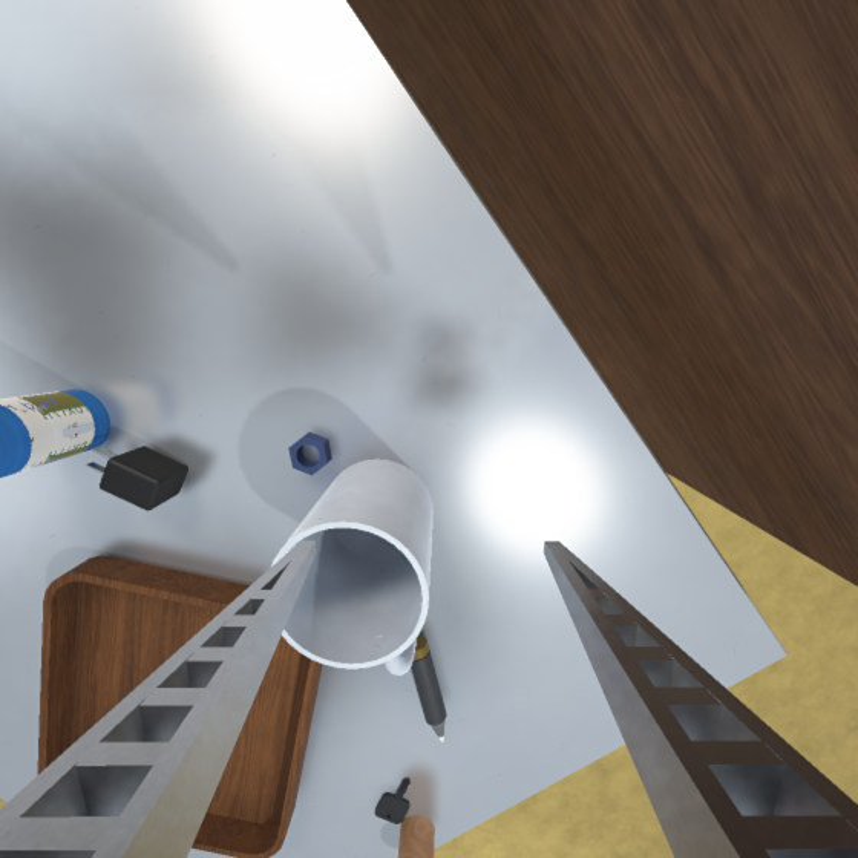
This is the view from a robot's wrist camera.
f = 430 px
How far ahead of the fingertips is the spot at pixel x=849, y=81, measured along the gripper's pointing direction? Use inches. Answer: 1.9 inches or so.
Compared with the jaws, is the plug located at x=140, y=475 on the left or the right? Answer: Left, that's it.
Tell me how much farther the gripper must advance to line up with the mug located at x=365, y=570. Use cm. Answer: Approx. 16.1 centimeters.
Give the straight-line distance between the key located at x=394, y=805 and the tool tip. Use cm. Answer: 38.8 centimeters in a straight line.
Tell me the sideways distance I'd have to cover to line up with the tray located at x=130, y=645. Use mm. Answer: 246 millimeters to the left to line up with the tray located at x=130, y=645.
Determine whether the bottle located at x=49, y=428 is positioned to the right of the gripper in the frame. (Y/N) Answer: N
